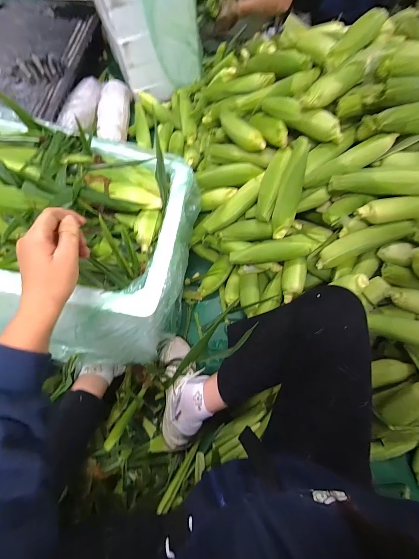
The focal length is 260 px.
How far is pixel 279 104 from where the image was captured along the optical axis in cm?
64.0

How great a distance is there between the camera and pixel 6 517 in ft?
0.760

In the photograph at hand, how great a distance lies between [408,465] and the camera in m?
0.677

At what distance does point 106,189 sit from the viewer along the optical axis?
1.820 ft

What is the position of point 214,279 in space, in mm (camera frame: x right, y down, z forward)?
(17, -1, 804)

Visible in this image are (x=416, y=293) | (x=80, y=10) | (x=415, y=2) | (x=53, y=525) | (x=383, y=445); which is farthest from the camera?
(x=415, y=2)

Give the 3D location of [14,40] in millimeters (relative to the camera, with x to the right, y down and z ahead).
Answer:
(-863, -1058, 1133)

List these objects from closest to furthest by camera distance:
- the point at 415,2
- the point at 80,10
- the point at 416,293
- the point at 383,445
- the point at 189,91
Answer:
the point at 416,293
the point at 383,445
the point at 189,91
the point at 80,10
the point at 415,2

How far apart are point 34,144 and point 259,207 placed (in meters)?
0.557

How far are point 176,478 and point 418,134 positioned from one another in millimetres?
970

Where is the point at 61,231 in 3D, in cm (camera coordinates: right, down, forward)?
(-18.6, -6.0, 32.2)

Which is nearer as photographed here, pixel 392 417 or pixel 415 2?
pixel 392 417

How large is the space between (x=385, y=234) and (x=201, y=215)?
0.475 meters

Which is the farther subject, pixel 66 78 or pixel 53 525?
pixel 66 78

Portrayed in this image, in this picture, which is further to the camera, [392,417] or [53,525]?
[392,417]

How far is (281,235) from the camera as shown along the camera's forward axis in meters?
0.676

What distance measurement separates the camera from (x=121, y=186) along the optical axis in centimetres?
56.5

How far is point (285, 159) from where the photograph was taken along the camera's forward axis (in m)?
0.660

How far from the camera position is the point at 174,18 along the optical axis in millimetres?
900

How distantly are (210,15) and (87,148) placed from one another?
1176 millimetres

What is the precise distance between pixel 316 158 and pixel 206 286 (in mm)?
465

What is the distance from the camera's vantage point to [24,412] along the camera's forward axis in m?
0.267

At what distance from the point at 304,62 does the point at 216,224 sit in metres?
0.481
